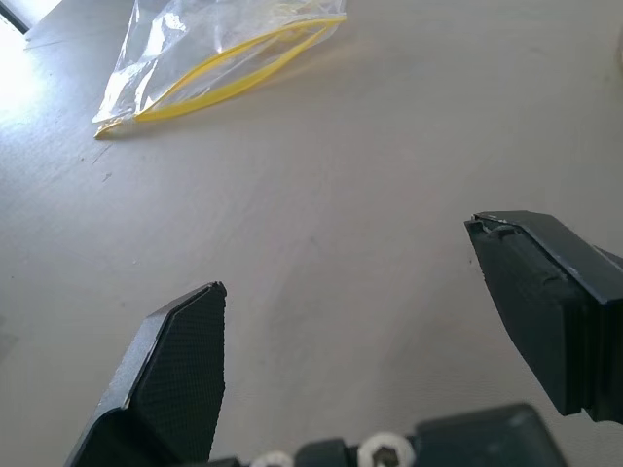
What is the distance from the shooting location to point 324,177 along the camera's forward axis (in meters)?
0.185

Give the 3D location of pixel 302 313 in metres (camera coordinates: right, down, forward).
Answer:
(-0.002, 0.030, 0.144)

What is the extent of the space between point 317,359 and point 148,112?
20.6cm

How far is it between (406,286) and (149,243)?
0.123 metres

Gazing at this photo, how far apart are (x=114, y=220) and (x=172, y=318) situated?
0.150 m

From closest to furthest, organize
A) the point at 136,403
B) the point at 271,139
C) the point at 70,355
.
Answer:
the point at 136,403 < the point at 70,355 < the point at 271,139

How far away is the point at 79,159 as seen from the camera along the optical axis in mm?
253

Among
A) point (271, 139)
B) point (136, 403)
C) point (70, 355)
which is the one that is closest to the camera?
point (136, 403)

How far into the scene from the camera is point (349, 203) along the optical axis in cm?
17.2

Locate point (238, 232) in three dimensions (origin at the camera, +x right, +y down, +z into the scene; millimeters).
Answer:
(-31, -1, 177)

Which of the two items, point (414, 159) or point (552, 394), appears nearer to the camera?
point (552, 394)

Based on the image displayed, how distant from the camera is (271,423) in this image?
0.401 feet

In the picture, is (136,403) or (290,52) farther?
(290,52)

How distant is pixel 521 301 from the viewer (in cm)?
7.3

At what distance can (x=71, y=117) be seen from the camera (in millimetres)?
290

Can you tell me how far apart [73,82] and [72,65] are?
1.61 inches

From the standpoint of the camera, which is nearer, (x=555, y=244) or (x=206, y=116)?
(x=555, y=244)

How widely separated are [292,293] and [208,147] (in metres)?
0.116

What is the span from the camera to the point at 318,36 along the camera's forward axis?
0.790ft

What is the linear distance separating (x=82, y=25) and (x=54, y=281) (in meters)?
0.373

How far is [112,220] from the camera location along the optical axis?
0.206 meters

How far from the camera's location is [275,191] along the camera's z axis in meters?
0.188

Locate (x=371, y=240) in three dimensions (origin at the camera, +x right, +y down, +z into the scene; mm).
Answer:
(26, 3, 157)
